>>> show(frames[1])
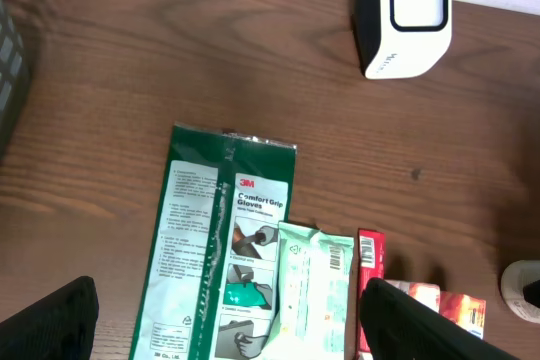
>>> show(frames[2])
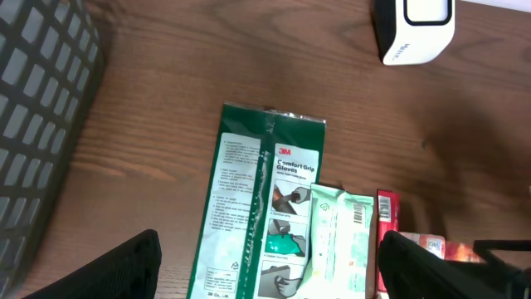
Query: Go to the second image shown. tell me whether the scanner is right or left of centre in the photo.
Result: Right.
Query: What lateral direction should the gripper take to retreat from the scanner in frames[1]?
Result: Left.
